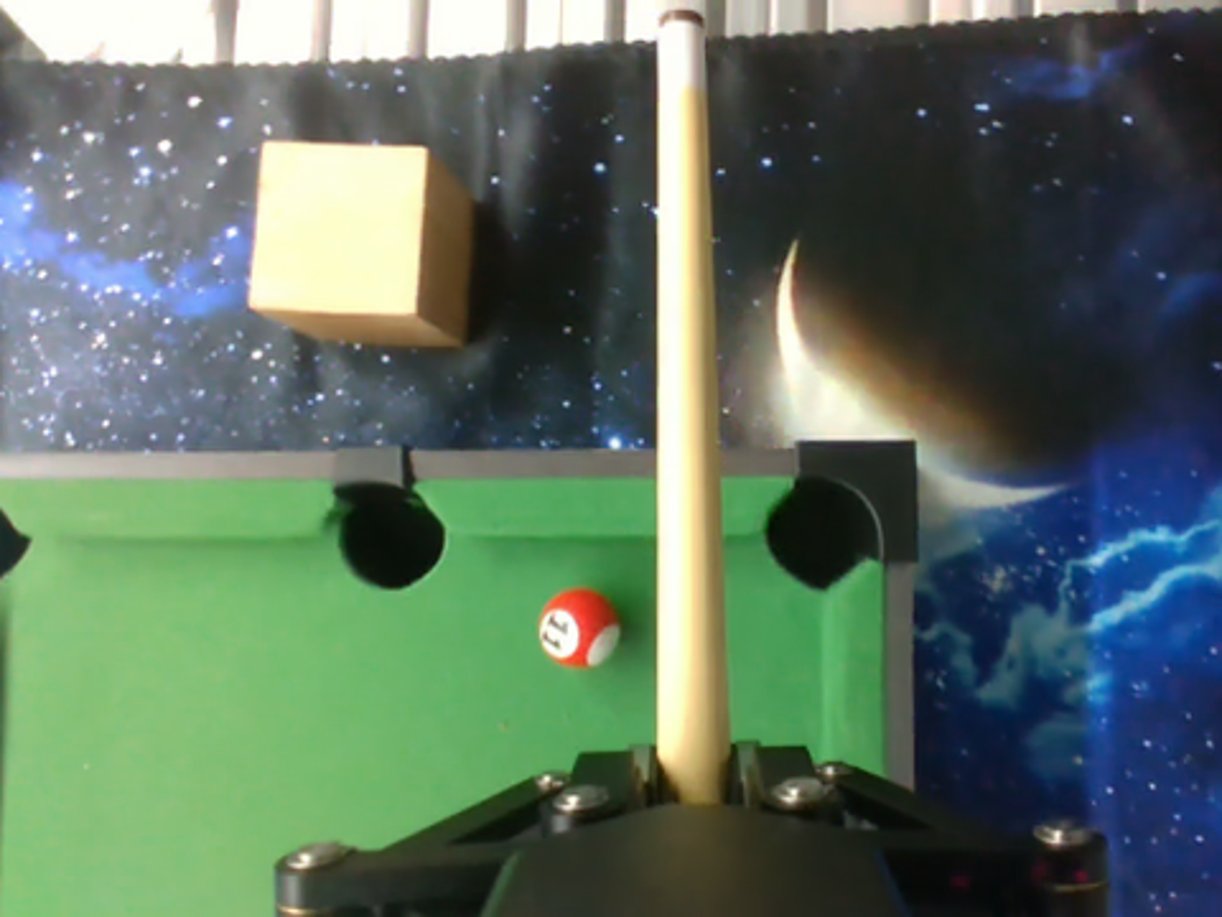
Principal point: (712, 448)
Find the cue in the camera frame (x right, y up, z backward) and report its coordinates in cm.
(-0.3, -2.6, -17.2)
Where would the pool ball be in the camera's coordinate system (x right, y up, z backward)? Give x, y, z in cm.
(-4.1, -5.5, -35.1)
